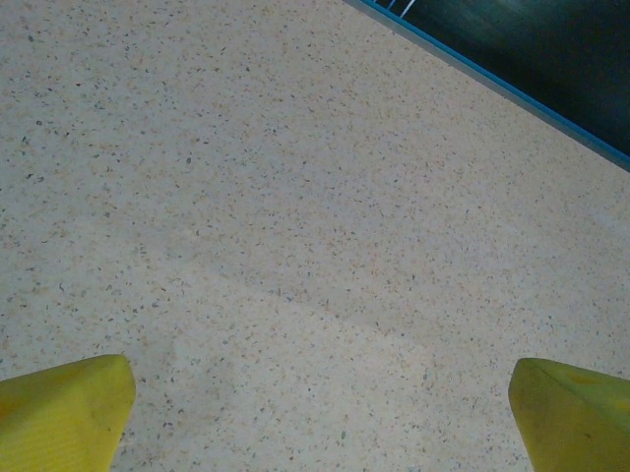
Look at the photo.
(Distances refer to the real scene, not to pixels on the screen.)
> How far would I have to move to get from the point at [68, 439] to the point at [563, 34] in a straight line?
Roughly 55.7 cm.
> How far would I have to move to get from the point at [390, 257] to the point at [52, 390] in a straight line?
Roughly 28.9 cm.
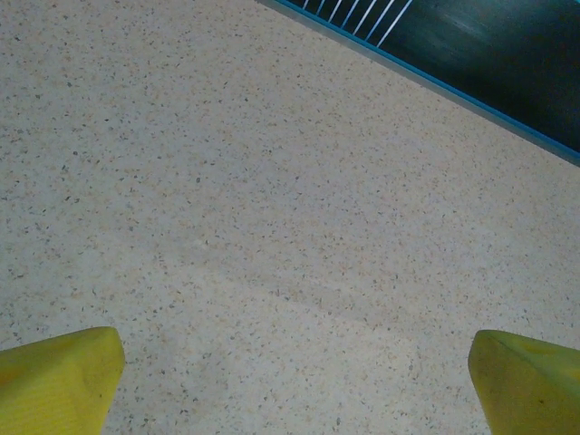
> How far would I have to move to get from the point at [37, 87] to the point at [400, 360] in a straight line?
Roughly 39.5 cm.
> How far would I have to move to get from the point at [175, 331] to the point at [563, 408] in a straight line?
Roughly 25.0 cm.
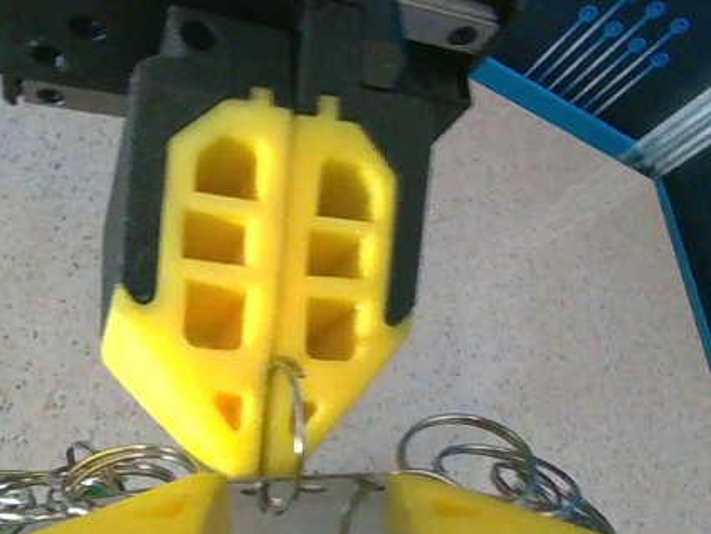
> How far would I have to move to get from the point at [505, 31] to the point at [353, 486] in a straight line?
Roughly 9.6 cm.
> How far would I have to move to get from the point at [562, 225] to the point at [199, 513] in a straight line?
Roughly 62.2 cm.
